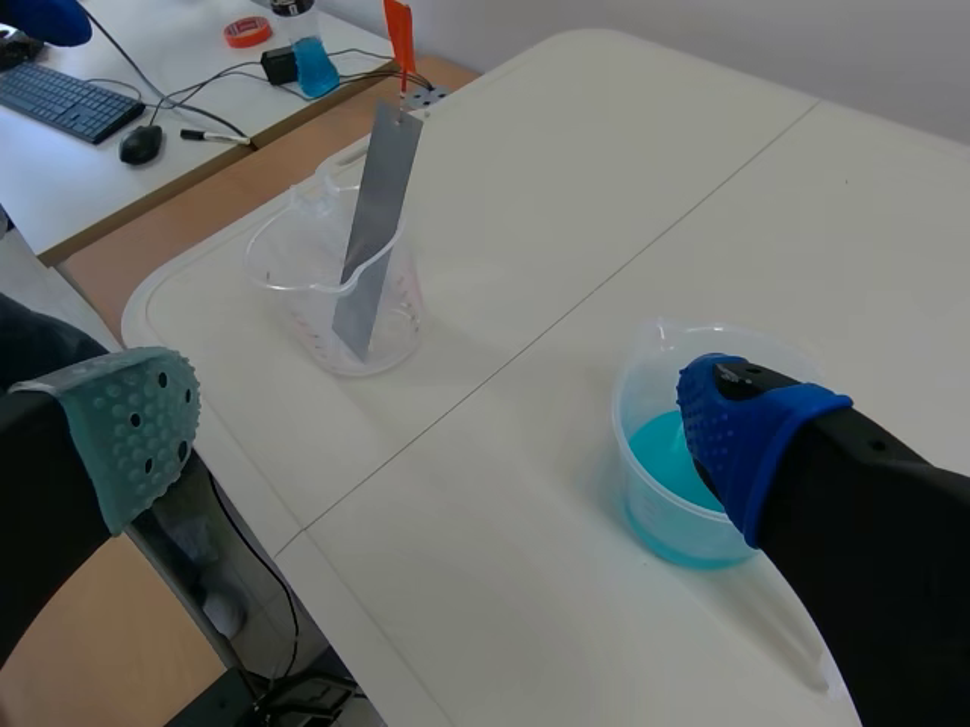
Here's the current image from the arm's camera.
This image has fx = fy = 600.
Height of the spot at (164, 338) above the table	0.0 centimetres.
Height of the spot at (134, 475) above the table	21.6 centimetres.
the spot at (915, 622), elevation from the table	22.1 centimetres.
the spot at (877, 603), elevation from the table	21.6 centimetres.
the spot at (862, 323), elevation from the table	0.0 centimetres.
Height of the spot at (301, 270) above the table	5.0 centimetres.
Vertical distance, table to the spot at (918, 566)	22.5 centimetres.
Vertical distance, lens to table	29.5 centimetres.
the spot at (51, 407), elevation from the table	23.5 centimetres.
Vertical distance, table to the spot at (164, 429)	21.6 centimetres.
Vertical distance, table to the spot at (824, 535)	21.3 centimetres.
